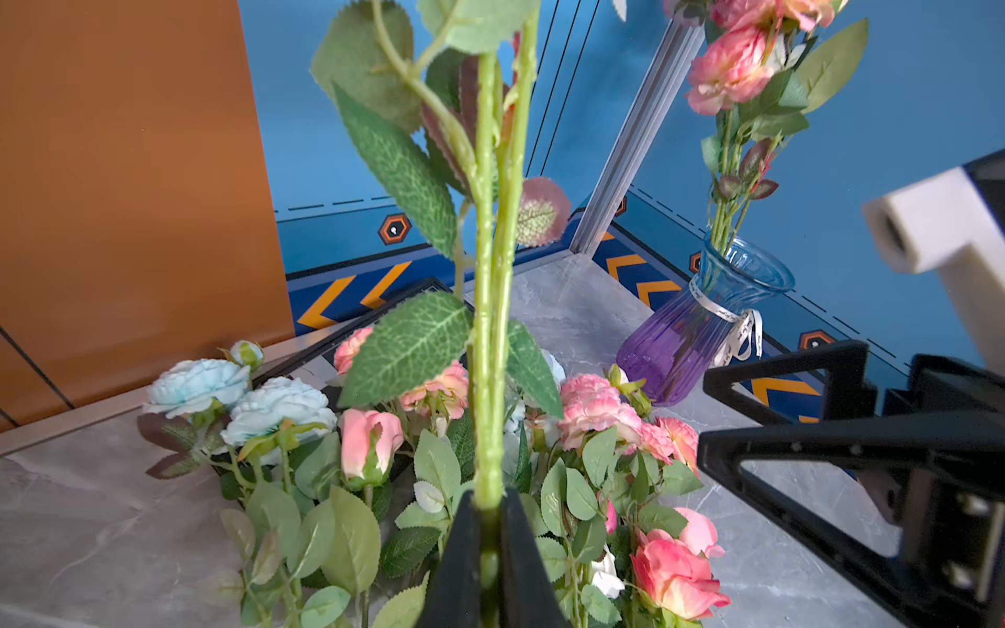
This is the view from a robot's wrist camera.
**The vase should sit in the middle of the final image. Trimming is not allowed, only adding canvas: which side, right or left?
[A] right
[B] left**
A

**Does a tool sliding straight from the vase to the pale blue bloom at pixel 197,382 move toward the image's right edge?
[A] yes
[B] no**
B

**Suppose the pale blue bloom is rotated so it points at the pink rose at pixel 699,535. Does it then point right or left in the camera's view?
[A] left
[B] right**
B

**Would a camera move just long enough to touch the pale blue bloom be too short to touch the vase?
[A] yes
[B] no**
A

